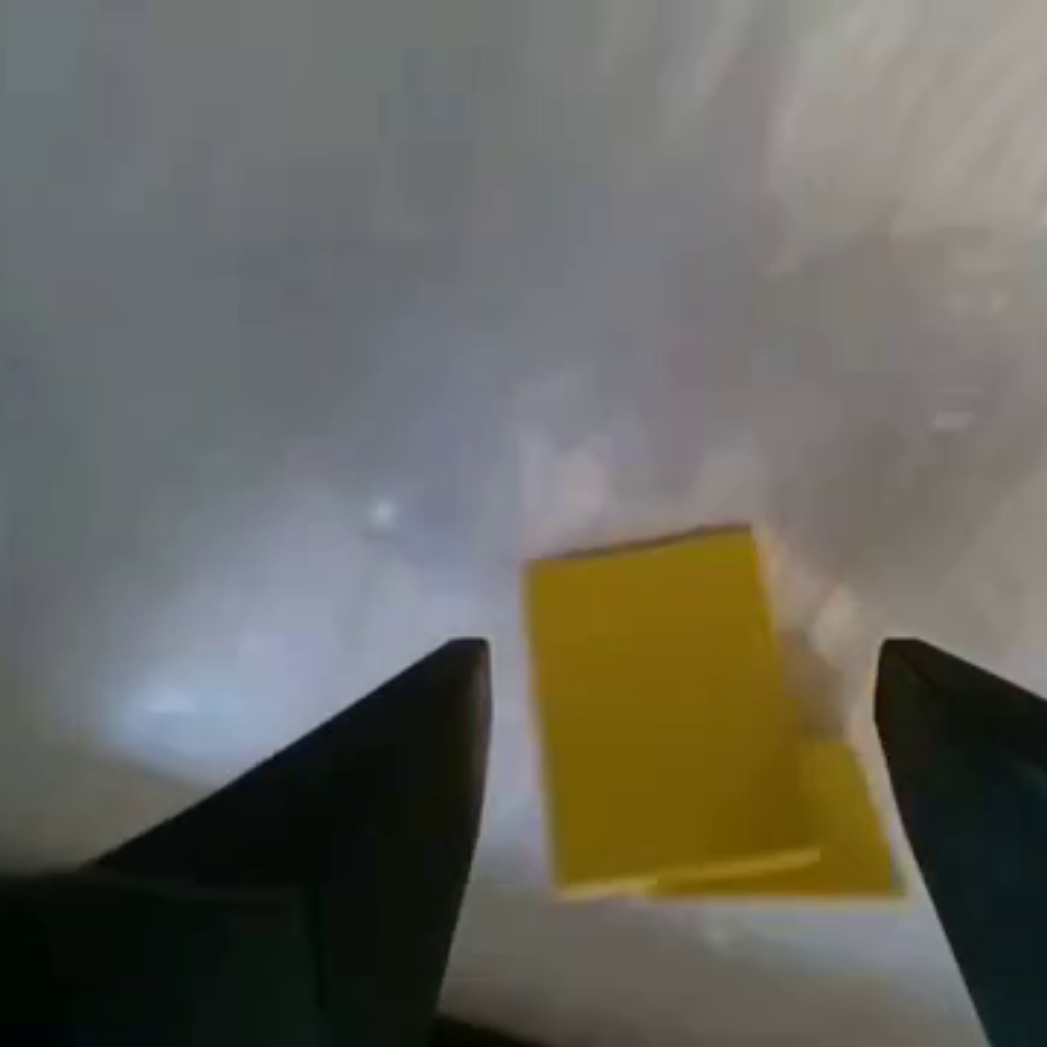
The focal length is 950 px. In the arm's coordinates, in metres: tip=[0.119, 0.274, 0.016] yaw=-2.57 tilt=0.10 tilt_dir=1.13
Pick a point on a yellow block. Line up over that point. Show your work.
Yellow block: at (655, 699)
Spot straight below the gripper: (696, 672)
Gap right in the image ≈ -0.004 m
Gap up in the image ≈ -0.003 m
Image right, in the arm's axes = (cos(yaw), sin(yaw)) = (cos(-2.57), sin(-2.57)) = (-0.841, -0.541)
Image up, in the arm's axes = (-sin(yaw), cos(yaw)) = (0.541, -0.841)
Move = gap right × image right + gap up × image up = -0.004 × (-0.841, -0.541) + (-0.003) × (0.541, -0.841) = (0.002, 0.005) m
New position = tip + move = (0.119, 0.274) + (0.002, 0.005) = (0.121, 0.279) m
Distance to move = √(0.002² + 0.005²) = 0.005 m
Lined up before the move (within 0.02 m)? 0.005 < 0.02, so yes
